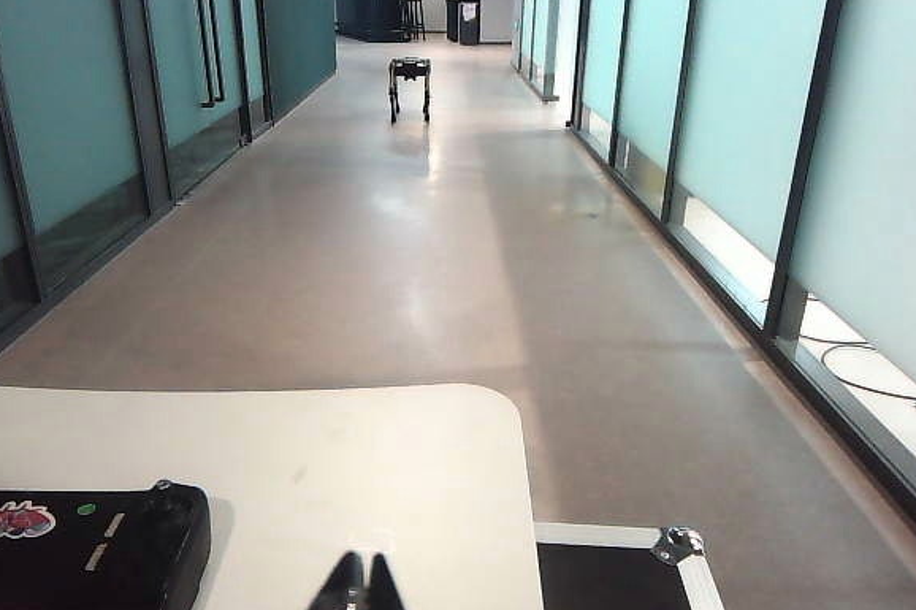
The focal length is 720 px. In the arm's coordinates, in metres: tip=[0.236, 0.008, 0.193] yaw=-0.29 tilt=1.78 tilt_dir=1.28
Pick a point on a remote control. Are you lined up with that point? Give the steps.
Remote control: pixel (7, 561)
Where the gripper would land, going straight down: below the picture
Gap right in the picture: about -0.221 m
Gap up in the picture: about 0.229 m
Picture right, in the arm's axes = (cos(yaw), sin(yaw)) = (cos(-0.29), sin(-0.29)) = (0.958, -0.286)
Picture up, in the arm's axes = (-sin(yaw), cos(yaw)) = (0.286, 0.958)
Move = gap right * picture right + gap up * picture up = -0.221 * (0.958, -0.286) + 0.229 * (0.286, 0.958) = (-0.146, 0.283) m
Goal = tip + move = (0.236, 0.008) + (-0.146, 0.283) = (0.090, 0.291) m
Length of the move = sqrt((-0.146)^2 + 0.283^2) = 0.318 m
Lined up (within 0.02 m)? 0.318 >= 0.02, so no
